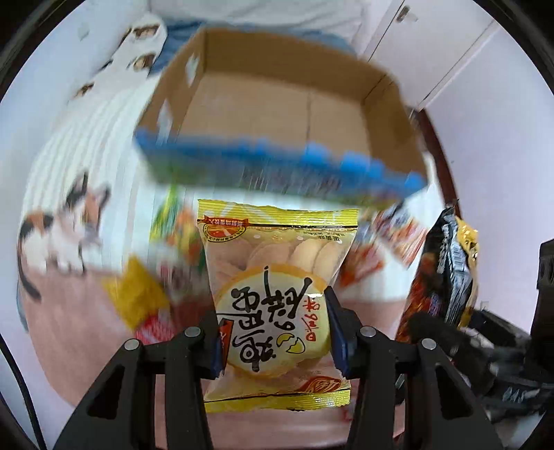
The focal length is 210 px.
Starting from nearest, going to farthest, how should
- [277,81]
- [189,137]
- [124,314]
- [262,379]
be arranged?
[262,379] < [124,314] < [189,137] < [277,81]

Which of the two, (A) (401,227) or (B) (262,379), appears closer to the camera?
(B) (262,379)

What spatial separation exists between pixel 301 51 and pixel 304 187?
0.254 meters

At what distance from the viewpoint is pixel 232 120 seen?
28.8cm

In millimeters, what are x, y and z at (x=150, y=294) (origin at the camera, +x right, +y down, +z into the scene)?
(-160, 79, 229)

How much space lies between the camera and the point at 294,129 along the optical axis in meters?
0.308

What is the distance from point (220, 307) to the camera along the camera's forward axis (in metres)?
0.090

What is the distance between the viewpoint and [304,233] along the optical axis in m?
0.105

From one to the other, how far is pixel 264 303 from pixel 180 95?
0.314m

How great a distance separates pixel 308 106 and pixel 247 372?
0.385 m

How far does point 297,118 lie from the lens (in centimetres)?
31.6

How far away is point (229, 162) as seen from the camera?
0.696 feet

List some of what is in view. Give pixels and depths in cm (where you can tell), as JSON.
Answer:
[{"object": "white striped cloth", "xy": [90, 145]}, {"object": "cardboard box", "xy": [287, 100], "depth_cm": 32.2}, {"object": "black-and-yellow noodle bag", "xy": [446, 263]}, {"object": "small biscuit packet", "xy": [273, 294], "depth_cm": 9.3}]

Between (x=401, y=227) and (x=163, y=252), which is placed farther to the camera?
(x=401, y=227)

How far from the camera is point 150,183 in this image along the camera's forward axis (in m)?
0.245

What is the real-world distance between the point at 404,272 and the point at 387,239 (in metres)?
0.064

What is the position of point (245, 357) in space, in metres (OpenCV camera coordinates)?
(-0.014, 0.059, 0.087)

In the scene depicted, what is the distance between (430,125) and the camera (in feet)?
4.996
